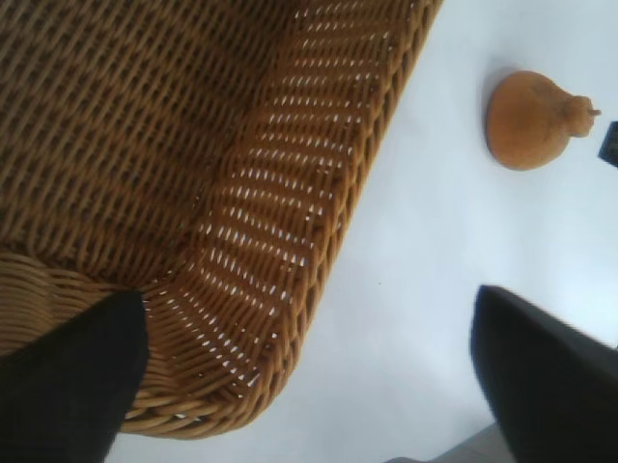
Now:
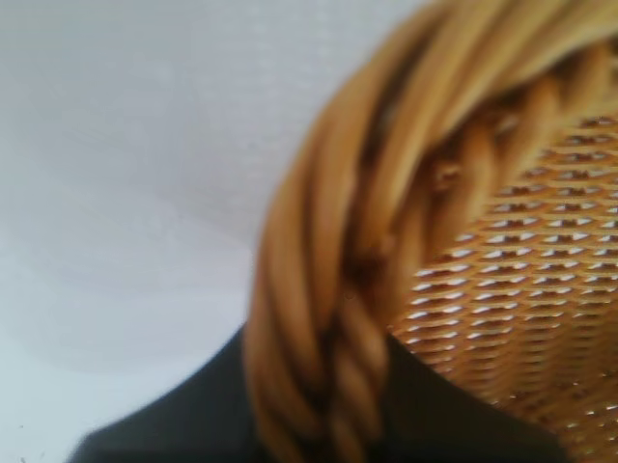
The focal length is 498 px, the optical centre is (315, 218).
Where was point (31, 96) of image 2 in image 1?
out of view
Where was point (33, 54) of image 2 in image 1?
out of view
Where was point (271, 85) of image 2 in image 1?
out of view
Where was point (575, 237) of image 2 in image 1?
out of view
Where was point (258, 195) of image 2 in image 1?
out of view
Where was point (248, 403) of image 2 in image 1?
on the gripper
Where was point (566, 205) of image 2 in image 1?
out of view
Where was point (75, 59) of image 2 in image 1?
out of view
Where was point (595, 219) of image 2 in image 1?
out of view
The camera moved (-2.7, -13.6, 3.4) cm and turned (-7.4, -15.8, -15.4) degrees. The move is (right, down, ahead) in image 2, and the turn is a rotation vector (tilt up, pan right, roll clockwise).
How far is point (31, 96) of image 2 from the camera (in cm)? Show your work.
In image 1: out of view, so can't triangulate
Depth ≈ 12.8 cm
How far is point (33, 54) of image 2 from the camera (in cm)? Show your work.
In image 1: out of view, so can't triangulate
Depth ≈ 12.5 cm
